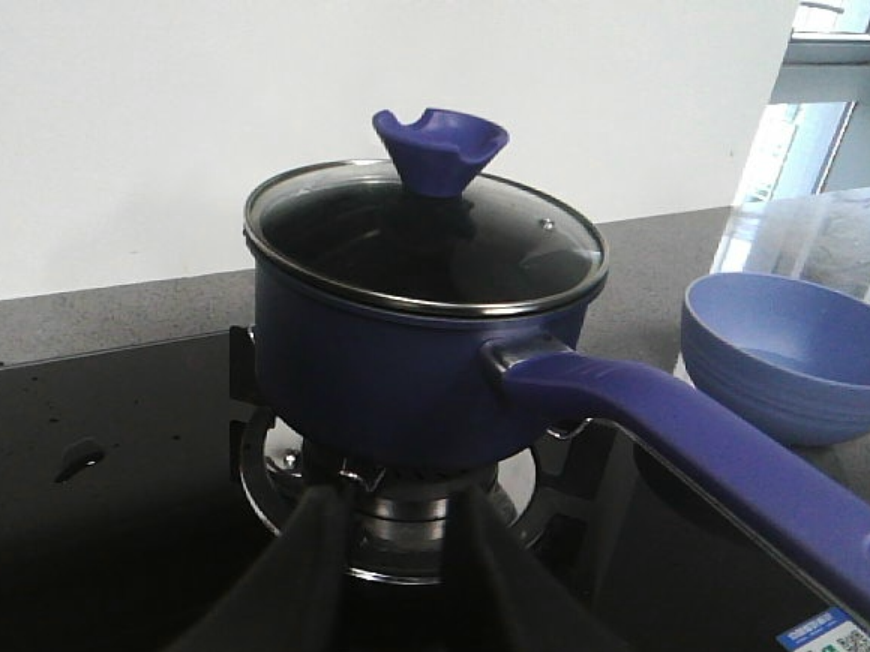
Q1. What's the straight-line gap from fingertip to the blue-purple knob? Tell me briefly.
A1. I estimate 8.4 inches.

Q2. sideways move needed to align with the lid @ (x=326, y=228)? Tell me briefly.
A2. 1.1 inches to the left, approximately.

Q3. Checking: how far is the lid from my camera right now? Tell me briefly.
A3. I'd estimate 12.5 inches.

